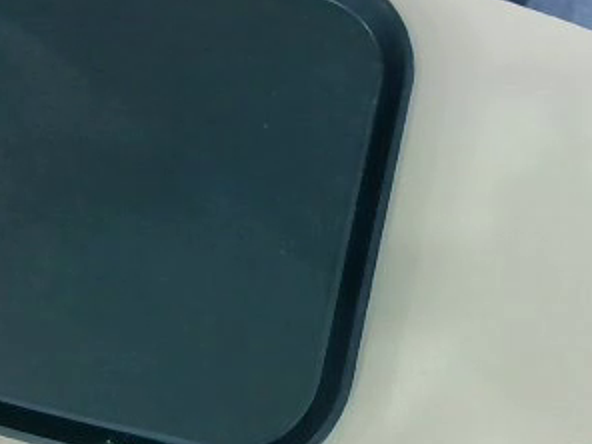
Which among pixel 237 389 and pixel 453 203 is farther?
pixel 453 203

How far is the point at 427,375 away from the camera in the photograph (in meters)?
0.343

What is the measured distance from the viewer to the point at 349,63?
0.372 meters

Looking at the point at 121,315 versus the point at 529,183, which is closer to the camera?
the point at 121,315

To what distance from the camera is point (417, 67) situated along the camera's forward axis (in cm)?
37.7

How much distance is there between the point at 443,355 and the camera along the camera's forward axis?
34.5 centimetres

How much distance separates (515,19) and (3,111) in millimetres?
285

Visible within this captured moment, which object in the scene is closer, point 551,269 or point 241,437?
point 241,437

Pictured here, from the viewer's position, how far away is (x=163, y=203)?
1.158ft

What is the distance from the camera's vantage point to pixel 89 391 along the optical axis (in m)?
0.332

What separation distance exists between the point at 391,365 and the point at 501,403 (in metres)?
0.059

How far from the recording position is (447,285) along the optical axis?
1.158ft

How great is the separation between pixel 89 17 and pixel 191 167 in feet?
0.348

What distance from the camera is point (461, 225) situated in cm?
36.0

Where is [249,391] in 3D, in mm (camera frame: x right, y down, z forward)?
(-23, 79, 335)

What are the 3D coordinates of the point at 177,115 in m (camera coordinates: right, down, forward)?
(-0.061, -0.055, 0.363)

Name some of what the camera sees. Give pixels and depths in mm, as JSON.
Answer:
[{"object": "table", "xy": [577, 269], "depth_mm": 357}]

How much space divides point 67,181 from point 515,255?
0.231 metres
